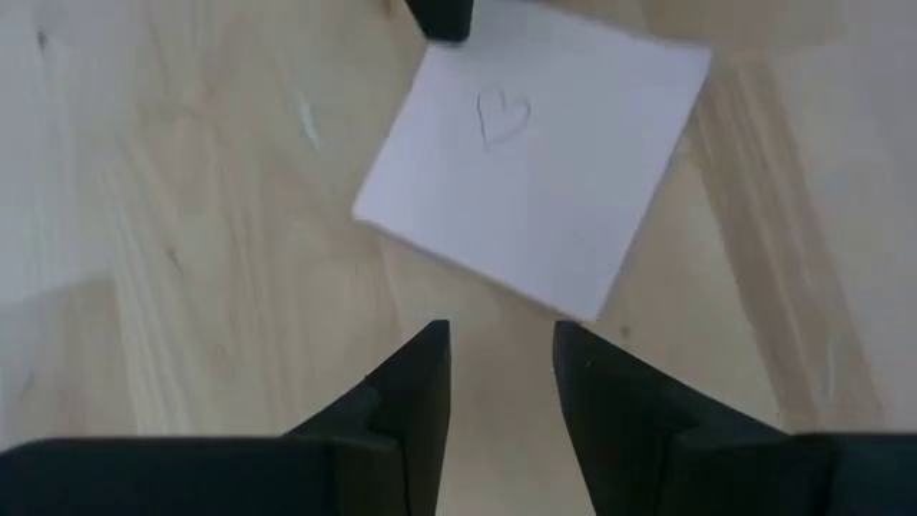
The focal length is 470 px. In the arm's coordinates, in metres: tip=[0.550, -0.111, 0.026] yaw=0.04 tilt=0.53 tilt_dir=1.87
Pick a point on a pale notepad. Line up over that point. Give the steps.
Pale notepad: at (520, 165)
Where the gripper would land: (509, 342)
Gap right in the image ≈ 0.004 m
Gap up in the image ≈ 0.050 m
Image right, in the arm's axes = (cos(yaw), sin(yaw)) = (cos(0.04), sin(0.04)) = (0.999, 0.040)
Image up, in the arm's axes = (-sin(yaw), cos(yaw)) = (-0.040, 0.999)
Move = gap right * image right + gap up * image up = 0.004 * (0.999, 0.040) + 0.050 * (-0.040, 0.999) = (0.002, 0.050) m
Target = tip + move = (0.550, -0.111) + (0.002, 0.050) = (0.552, -0.061) m
Distance to move = sqrt(0.002^2 + 0.050^2) = 0.050 m
Lined up to begin with (within 0.02 m)? 0.050 >= 0.02, so no
